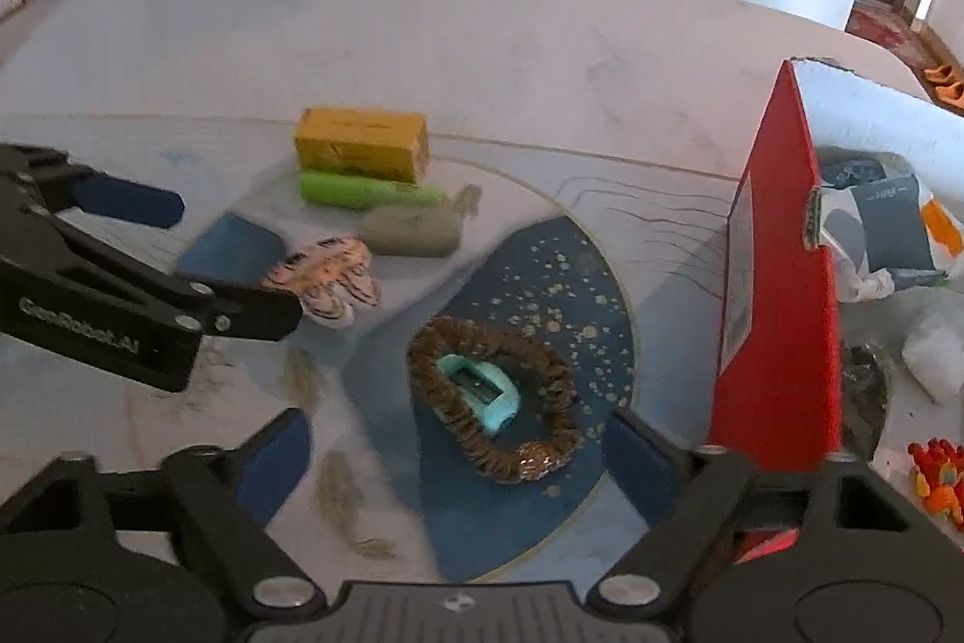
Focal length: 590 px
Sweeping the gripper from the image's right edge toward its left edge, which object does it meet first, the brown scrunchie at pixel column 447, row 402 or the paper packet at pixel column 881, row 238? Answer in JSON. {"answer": "the paper packet"}
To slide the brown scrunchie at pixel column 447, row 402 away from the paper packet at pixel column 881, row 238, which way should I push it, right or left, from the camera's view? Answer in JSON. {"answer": "left"}
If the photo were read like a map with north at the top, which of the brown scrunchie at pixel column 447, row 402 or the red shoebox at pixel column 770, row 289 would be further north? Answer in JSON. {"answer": "the red shoebox"}
